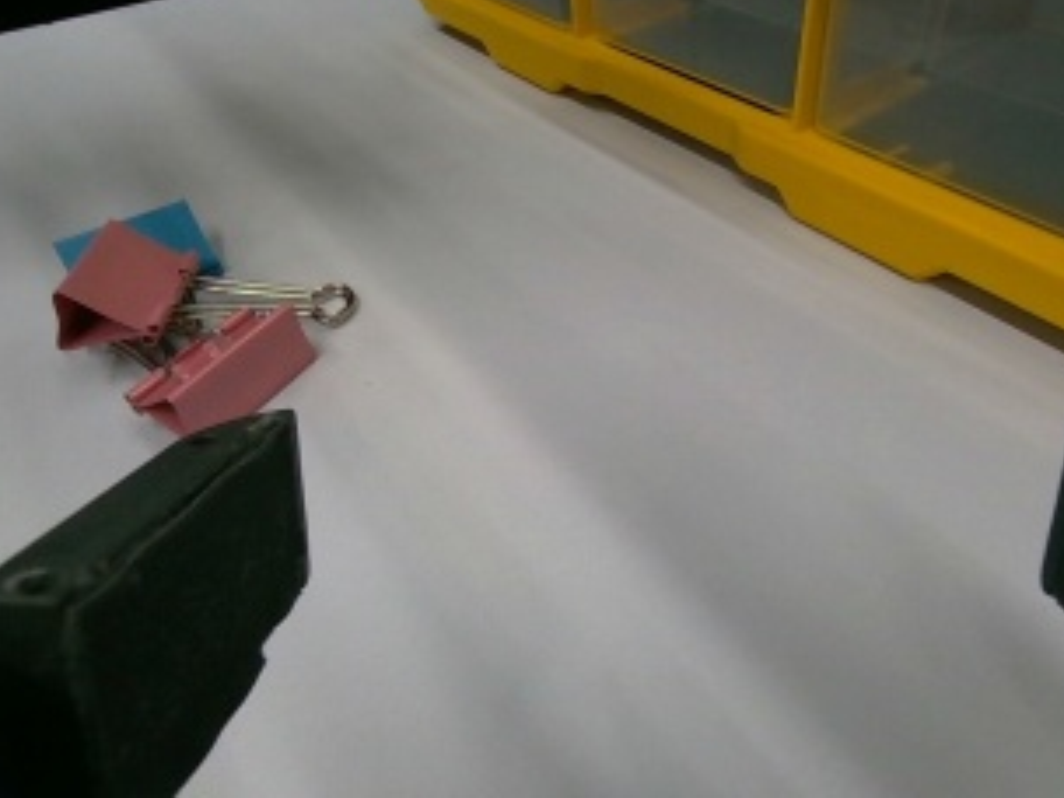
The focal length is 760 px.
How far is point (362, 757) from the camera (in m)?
0.139
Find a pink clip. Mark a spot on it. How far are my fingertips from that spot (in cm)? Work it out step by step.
Where the fingertips would meet: at (658, 422), depth ≈ 11.2 cm
Pink clip: at (236, 369), depth ≈ 20.0 cm
Ahead = object depth − fingertip depth = 20.0 − 11.2 = 8.8 cm
Right of the fingertips ≈ -10.4 cm
Down from the fingertips ≈ -0.9 cm
Straight-line distance = √(ahead² + right² + down²) = √(8.8² + (-10.4)² + (-0.9)²) = 13.7 cm
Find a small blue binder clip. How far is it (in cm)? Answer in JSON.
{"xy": [169, 225], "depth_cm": 24.8}
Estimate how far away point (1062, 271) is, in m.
0.190
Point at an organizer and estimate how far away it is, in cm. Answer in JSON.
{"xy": [1044, 124], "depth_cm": 19.0}
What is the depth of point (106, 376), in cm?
22.3
